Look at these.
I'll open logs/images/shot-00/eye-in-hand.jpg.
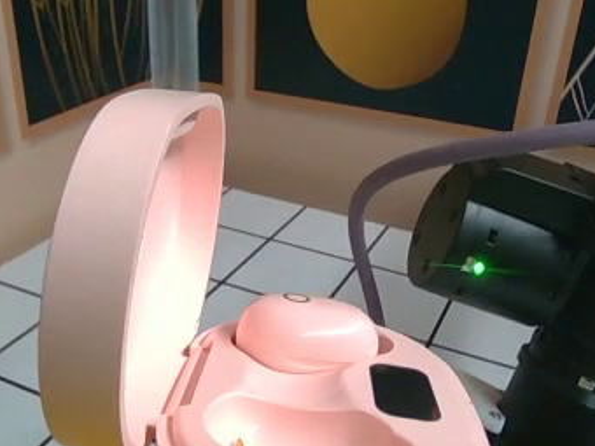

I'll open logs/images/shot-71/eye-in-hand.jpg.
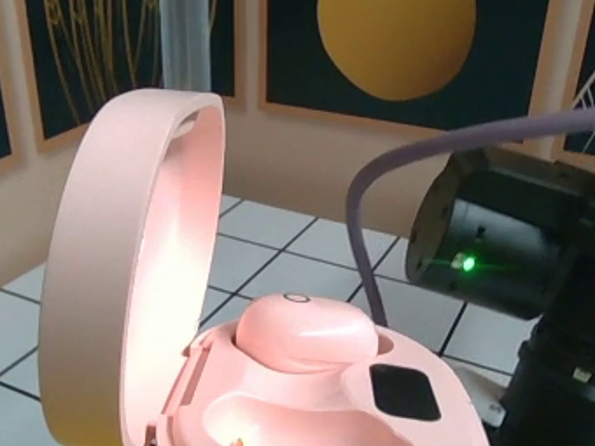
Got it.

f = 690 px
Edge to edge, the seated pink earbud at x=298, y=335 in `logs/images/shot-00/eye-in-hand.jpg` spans 1.1 cm.
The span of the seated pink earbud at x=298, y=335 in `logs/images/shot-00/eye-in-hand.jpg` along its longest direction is 2.1 cm.
